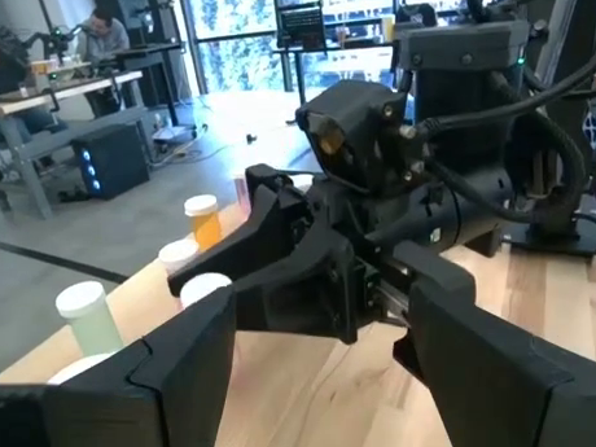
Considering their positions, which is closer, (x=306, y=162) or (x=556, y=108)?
(x=556, y=108)

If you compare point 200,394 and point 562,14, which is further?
point 562,14

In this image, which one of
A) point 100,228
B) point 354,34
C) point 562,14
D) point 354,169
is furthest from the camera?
point 354,34

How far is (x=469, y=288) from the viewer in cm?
15.9

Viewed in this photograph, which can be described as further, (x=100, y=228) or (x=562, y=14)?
(x=100, y=228)

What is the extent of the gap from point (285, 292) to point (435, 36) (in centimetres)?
15.2

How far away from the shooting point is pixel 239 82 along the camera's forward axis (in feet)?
16.274

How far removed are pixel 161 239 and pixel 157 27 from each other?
99.14 inches

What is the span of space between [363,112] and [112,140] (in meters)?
3.218

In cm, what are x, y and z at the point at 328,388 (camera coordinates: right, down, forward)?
(3.0, 16.6, 42.2)

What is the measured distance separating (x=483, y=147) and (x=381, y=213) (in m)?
0.079

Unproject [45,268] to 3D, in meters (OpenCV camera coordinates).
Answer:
(-1.441, 0.259, 2.328)

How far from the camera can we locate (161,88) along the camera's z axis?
4084mm

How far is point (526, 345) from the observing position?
71 millimetres

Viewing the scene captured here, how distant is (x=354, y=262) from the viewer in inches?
7.59

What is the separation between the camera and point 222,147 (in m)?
3.949

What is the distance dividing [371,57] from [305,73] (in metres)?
0.735

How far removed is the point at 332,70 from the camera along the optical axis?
4.484 metres

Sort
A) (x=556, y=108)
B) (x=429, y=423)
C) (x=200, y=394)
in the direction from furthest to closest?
(x=556, y=108)
(x=429, y=423)
(x=200, y=394)

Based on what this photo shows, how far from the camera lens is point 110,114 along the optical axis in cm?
336.0

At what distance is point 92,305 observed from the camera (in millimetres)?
235

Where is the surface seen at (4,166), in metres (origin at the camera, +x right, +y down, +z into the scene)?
(-2.221, -0.432, 3.075)

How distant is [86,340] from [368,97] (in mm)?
205
